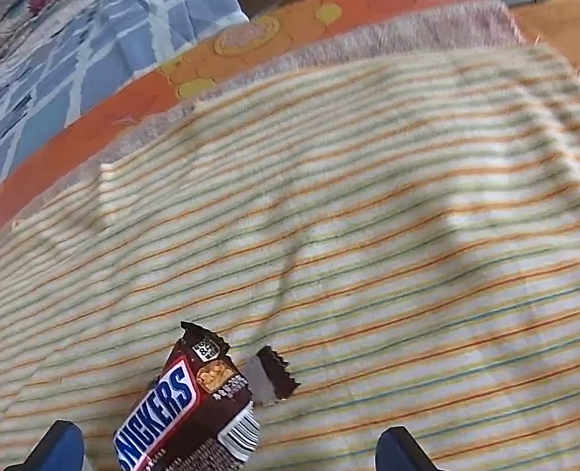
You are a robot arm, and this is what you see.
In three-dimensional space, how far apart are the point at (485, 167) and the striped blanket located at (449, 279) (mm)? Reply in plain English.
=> From the point at (485, 167) to the striped blanket located at (449, 279) it is 59 millimetres.
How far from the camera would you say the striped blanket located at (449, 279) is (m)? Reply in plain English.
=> The striped blanket located at (449, 279) sits 0.143 metres from the camera.
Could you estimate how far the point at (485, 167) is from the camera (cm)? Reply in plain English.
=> From the lens, the point at (485, 167) is about 16.3 centimetres away.
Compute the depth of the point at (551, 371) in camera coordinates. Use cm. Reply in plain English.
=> The point at (551, 371) is at a depth of 11.4 centimetres.
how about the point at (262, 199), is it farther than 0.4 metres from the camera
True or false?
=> false
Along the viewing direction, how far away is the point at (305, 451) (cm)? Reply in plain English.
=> The camera sees the point at (305, 451) at a depth of 12.7 centimetres.
